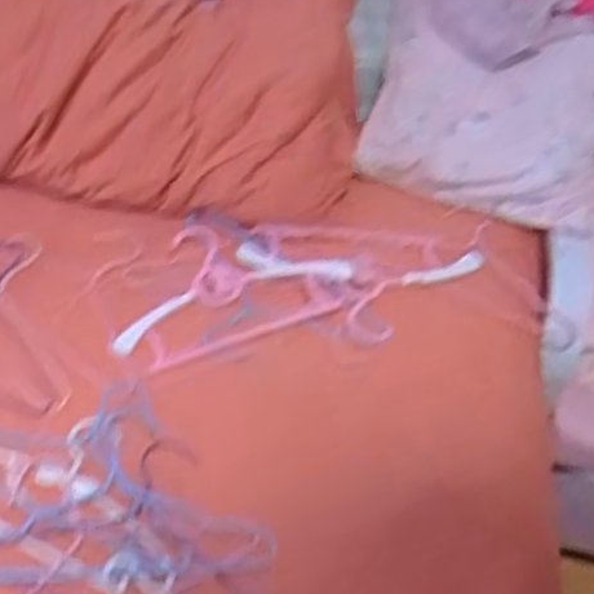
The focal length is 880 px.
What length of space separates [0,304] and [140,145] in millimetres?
250

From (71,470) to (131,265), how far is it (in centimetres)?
28.2

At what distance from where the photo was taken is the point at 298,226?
1099mm

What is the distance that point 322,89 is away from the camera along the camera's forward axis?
3.587 feet

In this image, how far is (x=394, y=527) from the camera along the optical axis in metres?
0.874

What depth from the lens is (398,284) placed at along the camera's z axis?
3.523ft

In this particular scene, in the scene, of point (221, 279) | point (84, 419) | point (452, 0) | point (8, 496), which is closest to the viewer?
point (8, 496)

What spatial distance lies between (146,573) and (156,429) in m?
0.161

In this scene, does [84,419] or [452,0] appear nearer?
[84,419]

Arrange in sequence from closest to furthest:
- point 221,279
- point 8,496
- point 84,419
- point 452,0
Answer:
point 8,496 → point 84,419 → point 221,279 → point 452,0

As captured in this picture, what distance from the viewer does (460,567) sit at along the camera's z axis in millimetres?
860

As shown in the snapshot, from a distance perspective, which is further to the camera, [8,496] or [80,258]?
[80,258]

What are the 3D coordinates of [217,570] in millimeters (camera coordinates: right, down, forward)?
(-74, 251, 805)

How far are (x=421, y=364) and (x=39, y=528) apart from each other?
0.462 m

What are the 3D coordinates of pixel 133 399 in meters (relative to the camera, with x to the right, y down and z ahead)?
(-0.174, 0.109, 0.923)

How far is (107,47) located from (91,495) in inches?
19.94

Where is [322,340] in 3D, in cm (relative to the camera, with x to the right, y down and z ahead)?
(2.6, 4.9, 100.6)

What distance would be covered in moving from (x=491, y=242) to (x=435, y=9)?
313 mm

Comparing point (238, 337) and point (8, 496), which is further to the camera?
point (238, 337)

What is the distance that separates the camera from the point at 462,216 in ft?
3.876

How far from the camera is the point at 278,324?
1.000 meters

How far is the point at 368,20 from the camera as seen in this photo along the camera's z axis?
1.250 metres

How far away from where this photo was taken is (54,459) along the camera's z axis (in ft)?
2.813
